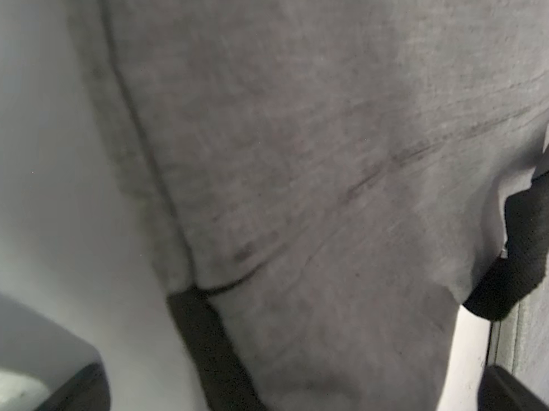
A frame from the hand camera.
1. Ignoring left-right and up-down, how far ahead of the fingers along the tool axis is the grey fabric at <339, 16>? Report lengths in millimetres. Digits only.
26
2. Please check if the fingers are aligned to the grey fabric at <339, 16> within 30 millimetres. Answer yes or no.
no
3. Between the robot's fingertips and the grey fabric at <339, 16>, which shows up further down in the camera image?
the robot's fingertips
